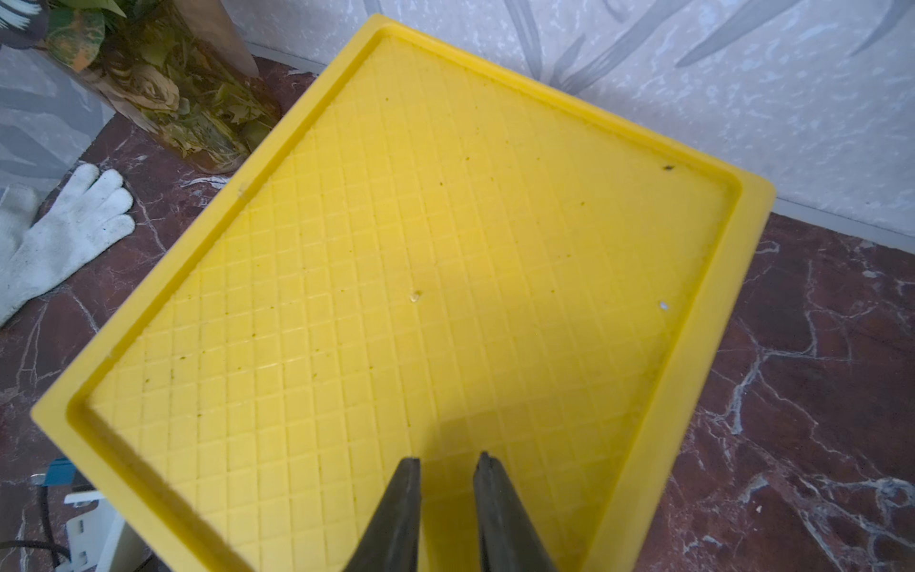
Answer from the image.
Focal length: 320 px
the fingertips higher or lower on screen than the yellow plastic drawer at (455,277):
Lower.
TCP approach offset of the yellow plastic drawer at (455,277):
4.6cm.
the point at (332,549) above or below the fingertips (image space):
Below.
